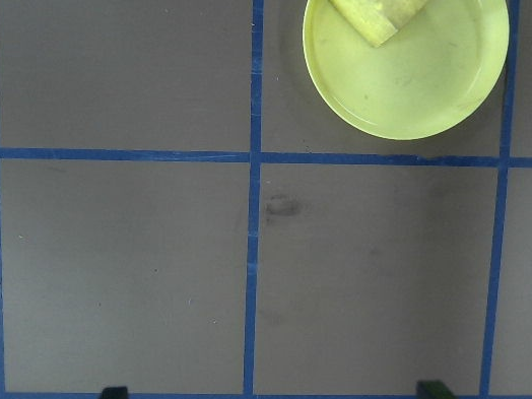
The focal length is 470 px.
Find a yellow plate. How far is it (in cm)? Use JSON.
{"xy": [410, 87], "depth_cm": 42.8}
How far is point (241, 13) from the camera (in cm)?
42.2
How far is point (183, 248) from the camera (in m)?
0.445
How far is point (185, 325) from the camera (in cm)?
45.4
